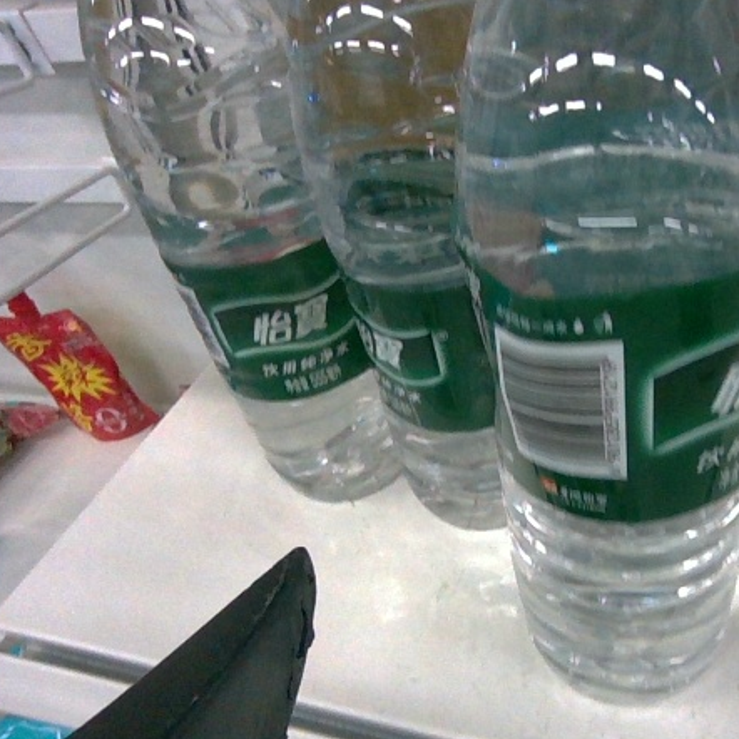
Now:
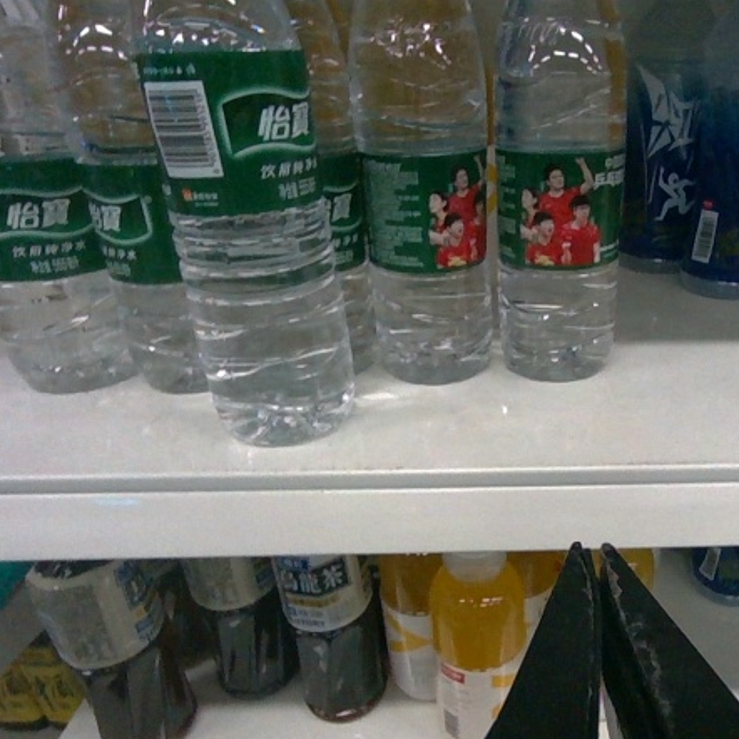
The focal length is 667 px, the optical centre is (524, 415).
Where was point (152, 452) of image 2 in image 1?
[443, 671]
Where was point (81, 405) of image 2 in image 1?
[346, 532]
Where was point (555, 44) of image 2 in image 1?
out of view
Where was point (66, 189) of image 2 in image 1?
[322, 282]
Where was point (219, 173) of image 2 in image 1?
[621, 474]
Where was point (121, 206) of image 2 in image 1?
[403, 341]
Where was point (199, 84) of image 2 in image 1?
[616, 347]
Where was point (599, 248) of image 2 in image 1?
out of view
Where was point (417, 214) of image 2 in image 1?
out of view
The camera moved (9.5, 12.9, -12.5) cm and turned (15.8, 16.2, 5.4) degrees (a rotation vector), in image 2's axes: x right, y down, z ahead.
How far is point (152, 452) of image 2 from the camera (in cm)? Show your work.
In image 1: (443, 671)
Lens distortion: small
Without the rotation = (443, 671) rotated by (-15.8, -16.2, -5.4) degrees = (247, 968)
Parallax in y = 968 - 452 = 516 px
Pixels from centre = 968 - 415 = 553 px
Depth = (focal length * move down - pixels from centre * move ahead) / parallax = (667 * 12.9 - 553 * (-12.5)) / 516 = (8604.3 - (-6912.5)) / 516 = 15516.8 / 516 = 30.1 cm
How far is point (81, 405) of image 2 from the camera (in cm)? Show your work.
In image 1: (346, 532)
Lens distortion: small
Without the rotation = (346, 532) rotated by (-15.8, -16.2, -5.4) degrees = (112, 801)
Parallax in y = 801 - 405 = 396 px
Pixels from centre = 801 - 415 = 386 px
Depth = (focal length * move down - pixels from centre * move ahead) / parallax = (667 * 12.9 - 386 * (-12.5)) / 396 = (8604.3 - (-4825)) / 396 = 13429.3 / 396 = 33.9 cm
